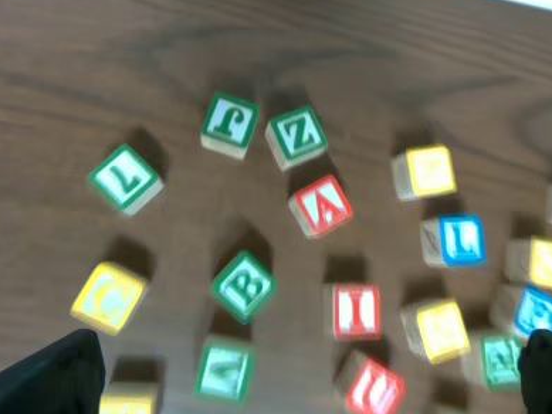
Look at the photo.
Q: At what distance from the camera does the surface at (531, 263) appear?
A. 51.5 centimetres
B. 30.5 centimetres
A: B
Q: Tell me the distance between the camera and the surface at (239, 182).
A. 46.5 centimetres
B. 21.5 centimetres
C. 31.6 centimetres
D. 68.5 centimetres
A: C
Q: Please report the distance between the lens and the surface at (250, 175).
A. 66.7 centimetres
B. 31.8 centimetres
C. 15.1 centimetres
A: B
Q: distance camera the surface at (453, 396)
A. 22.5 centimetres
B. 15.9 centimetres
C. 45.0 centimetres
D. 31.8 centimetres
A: D
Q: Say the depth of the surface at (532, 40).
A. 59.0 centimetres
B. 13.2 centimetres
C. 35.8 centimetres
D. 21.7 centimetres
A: C
